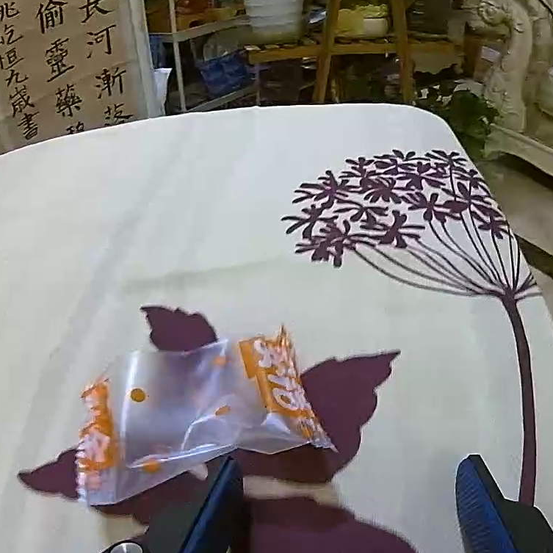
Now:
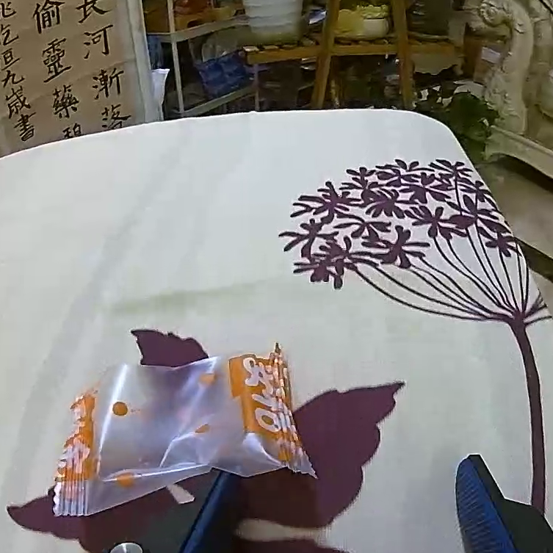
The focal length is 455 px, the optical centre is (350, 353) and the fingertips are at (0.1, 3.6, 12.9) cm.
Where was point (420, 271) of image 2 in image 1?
[415, 251]
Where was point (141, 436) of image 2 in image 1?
[160, 421]
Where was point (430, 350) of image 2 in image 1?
[425, 323]
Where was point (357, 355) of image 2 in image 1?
[356, 328]
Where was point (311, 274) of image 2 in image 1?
[311, 254]
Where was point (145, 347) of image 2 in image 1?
[154, 321]
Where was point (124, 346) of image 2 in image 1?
[132, 332]
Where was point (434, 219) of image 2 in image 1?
[429, 204]
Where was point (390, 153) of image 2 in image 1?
[388, 145]
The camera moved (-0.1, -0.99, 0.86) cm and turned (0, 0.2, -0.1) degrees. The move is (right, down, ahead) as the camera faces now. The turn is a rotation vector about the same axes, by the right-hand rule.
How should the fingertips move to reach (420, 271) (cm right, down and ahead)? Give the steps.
In image 1: (415, 251)
Lens distortion: small
Without the rotation = (415, 251) rotated by (0, -0.2, 0.1) degrees = (414, 251)
Parallax in y = 251 - 271 = -20 px
Pixels from centre = 251 - 353 = -102 px
Depth = (focal length × move down - pixels from centre × move ahead) / parallax = (455 × (-0.99) - (-102) × 0.86) / (-20) = (-450.45 - (-87.72)) / (-20) = -362.73 / (-20) = 18.1 cm
Right of the camera = (x - centre x) × depth / focal length = (420 - 350) × 18.1 / 455 = 2.8 cm
Down from the camera = (y - centre y) × depth / focal length = (271 - 353) × 18.1 / 455 = -3.3 cm
From the fingertips = (right, down, depth) - fingertips = (2.8, -3.3, 18.1) - (0.1, 3.6, 12.9) = (2.7, -6.9, 5.2) cm
If I closed now, would that point be between the fingertips? no
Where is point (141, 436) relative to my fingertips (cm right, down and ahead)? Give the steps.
In image 1: (160, 421)
Lens distortion: too large to triangulate
Depth ≈ 11.0 cm
Right of the camera ≈ -5.5 cm
Down from the camera ≈ 2.2 cm
From the fingertips = (right, down, depth) - fingertips = (-5.5, 2.2, 11.0) - (0.1, 3.6, 12.9) = (-5.6, -1.4, -1.9) cm
If I closed now, would that point be between the fingertips? no
